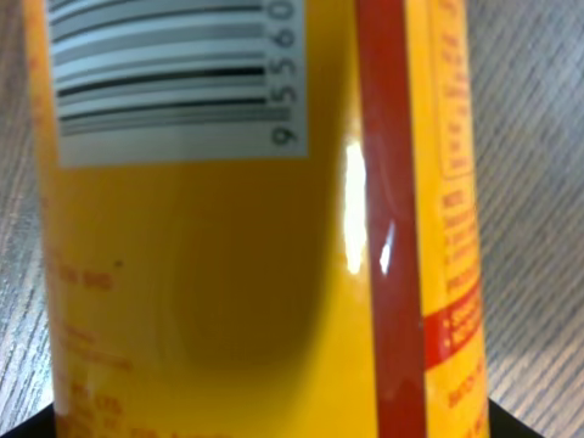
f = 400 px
From the viewpoint of this photo, point (x=576, y=393) is 0.10 meters away.
Of the two, point (x=389, y=406) and point (x=533, y=94), the farther is point (x=533, y=94).
The estimated depth of point (x=544, y=163) from the camera is 0.09 meters.
Point (x=577, y=375) lies at roughly 0.10 meters from the camera.
The distance from the camera to point (x=535, y=184) is 0.09 meters.
The z-distance from the camera to point (x=516, y=168) is 0.09 meters.
